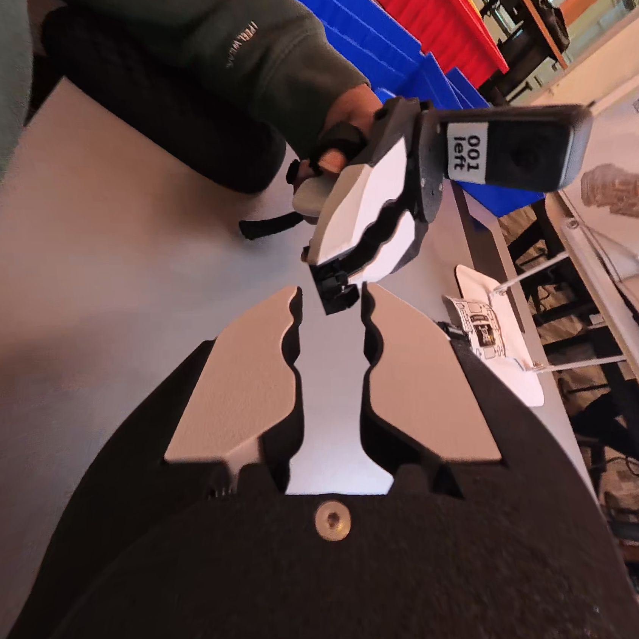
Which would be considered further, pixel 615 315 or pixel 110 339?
pixel 615 315

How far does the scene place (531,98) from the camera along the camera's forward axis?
421.8 centimetres

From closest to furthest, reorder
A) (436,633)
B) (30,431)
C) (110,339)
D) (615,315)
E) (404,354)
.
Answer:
(436,633) → (404,354) → (30,431) → (110,339) → (615,315)

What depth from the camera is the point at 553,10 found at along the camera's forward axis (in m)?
2.255

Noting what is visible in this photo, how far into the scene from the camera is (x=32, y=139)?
0.639 ft

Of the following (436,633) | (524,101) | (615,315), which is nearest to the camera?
(436,633)

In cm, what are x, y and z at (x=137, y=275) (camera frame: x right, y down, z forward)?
(-11.7, -2.9, 20.1)

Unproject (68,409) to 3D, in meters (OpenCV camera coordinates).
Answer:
(-0.124, 0.044, 0.160)

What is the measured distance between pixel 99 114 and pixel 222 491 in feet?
0.931

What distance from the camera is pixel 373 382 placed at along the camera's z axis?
0.080m

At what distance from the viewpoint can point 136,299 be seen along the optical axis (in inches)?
7.71

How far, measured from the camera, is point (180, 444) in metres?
0.068

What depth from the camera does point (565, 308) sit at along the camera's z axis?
5.708 feet

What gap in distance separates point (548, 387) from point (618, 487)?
2978mm

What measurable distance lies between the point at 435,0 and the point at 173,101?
66.8 cm

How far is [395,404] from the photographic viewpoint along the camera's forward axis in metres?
0.074

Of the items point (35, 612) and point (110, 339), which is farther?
point (110, 339)

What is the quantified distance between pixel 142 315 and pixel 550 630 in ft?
0.697

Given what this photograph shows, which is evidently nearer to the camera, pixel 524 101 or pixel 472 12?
pixel 472 12

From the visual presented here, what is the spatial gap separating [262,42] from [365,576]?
0.904 feet

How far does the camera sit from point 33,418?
0.152 meters

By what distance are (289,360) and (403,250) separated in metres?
0.129

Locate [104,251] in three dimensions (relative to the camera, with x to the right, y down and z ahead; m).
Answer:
(-0.134, -0.043, 0.195)
